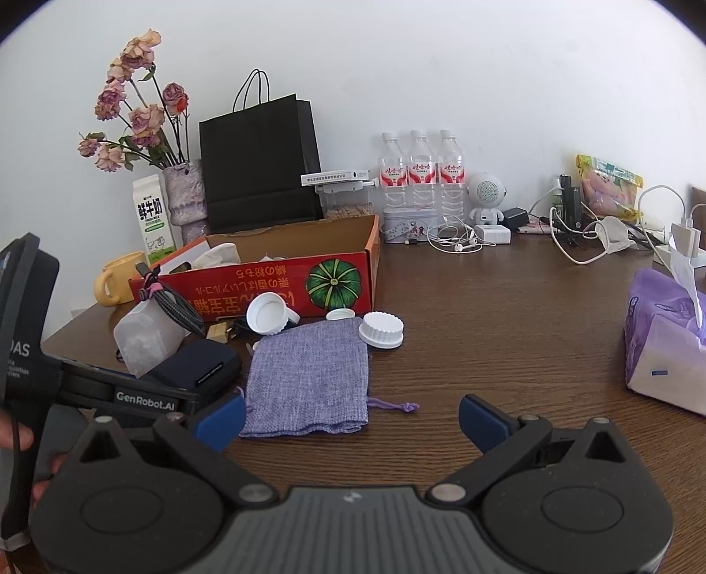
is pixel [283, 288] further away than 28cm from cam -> yes
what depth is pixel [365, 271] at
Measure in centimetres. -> Depth: 33.5cm.
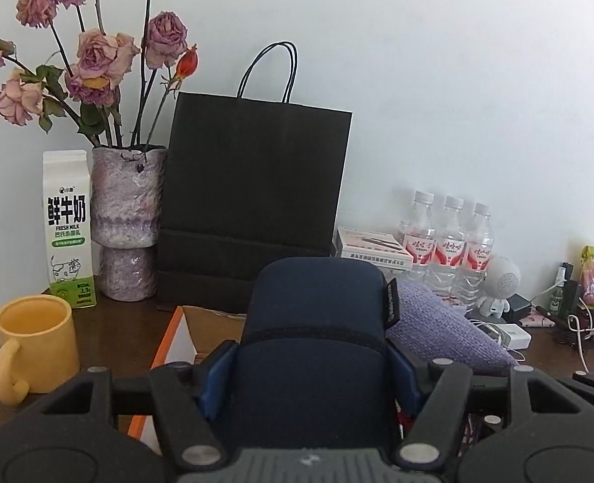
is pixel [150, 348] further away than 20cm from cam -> yes
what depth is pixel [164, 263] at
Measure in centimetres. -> Depth: 54.2cm.
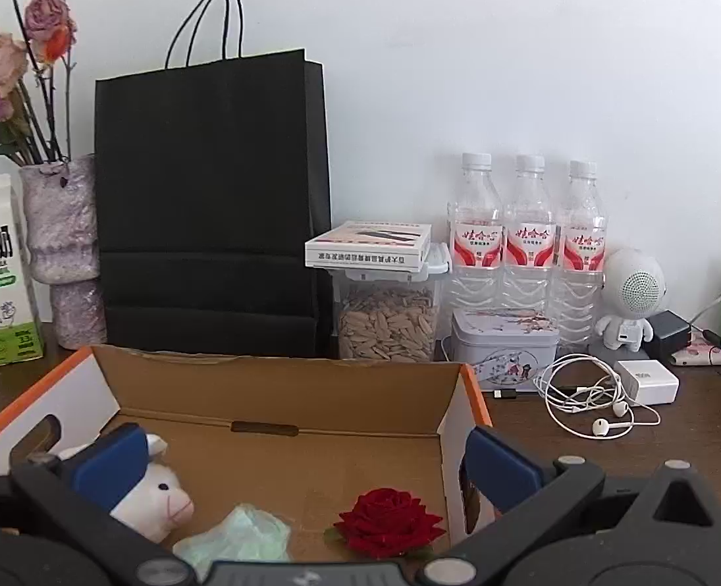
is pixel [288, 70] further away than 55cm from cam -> no
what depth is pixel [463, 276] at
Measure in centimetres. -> Depth: 53.3cm.
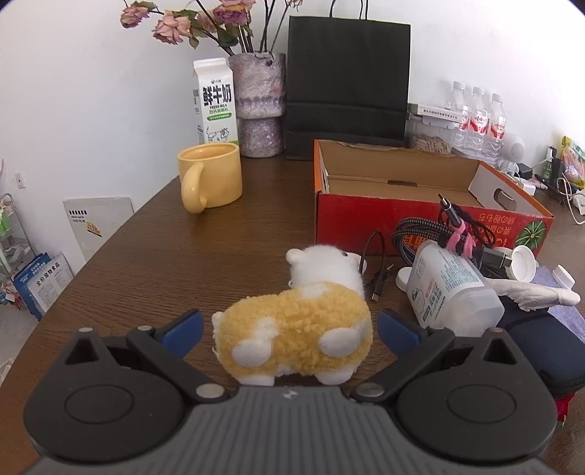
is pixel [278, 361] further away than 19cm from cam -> no
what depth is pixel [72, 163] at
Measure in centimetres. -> Depth: 75.8cm.
